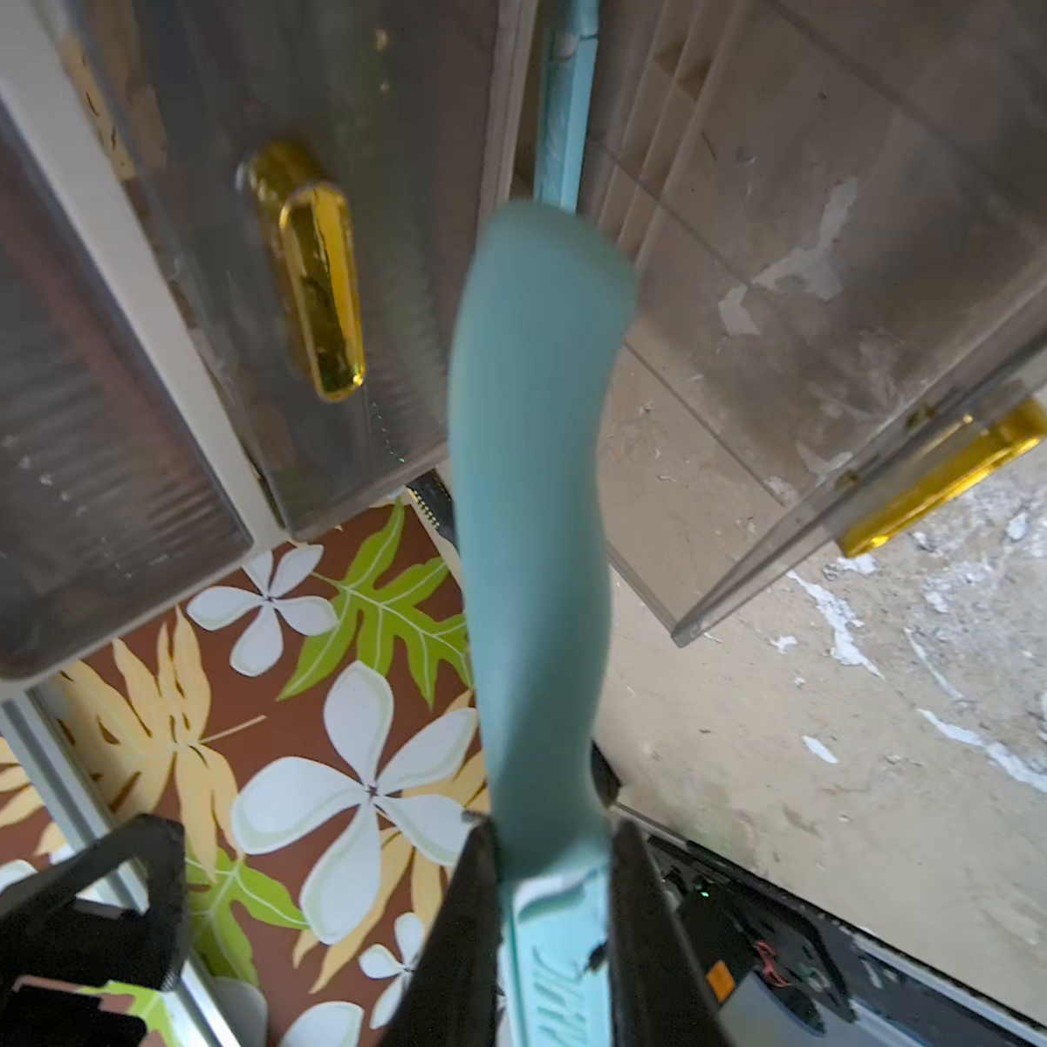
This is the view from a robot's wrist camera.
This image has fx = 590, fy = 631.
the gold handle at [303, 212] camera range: 9 cm.
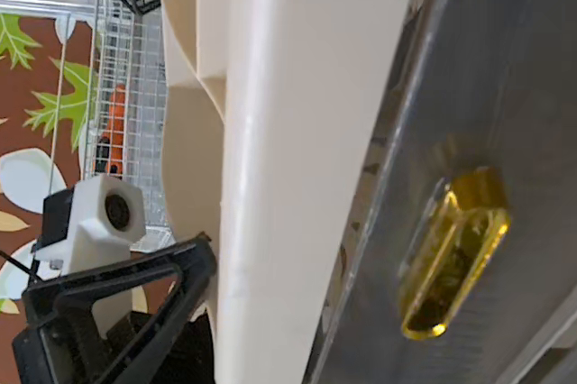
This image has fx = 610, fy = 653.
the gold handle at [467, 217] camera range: 12 cm.
